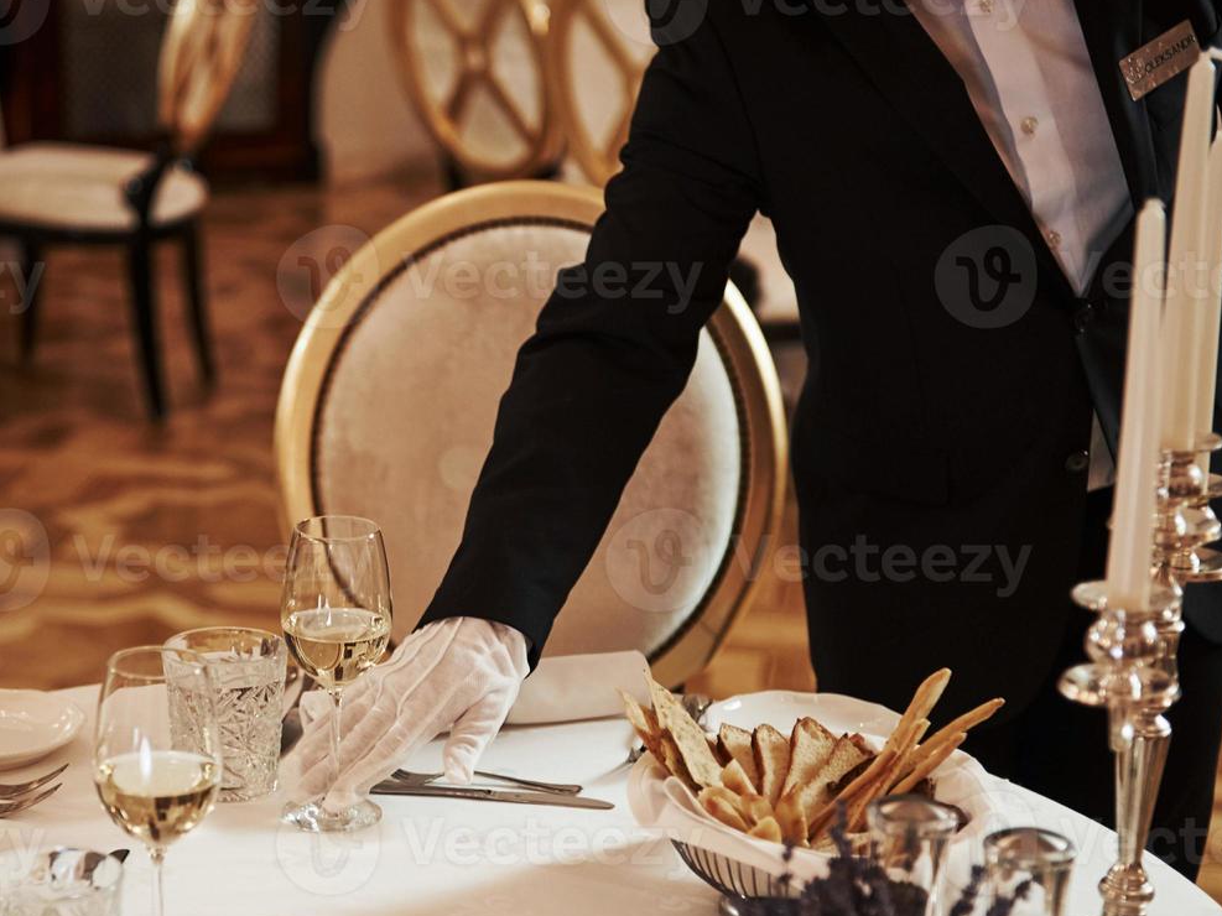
Side to side, the width of the white candle at x=1139, y=419 is about 0.02 m.
The distance from the camera to the wine glass with white wine at x=156, y=792 is 1.75 m.
The camera is separated from the white candle at x=1139, y=419 by 1.59 m.
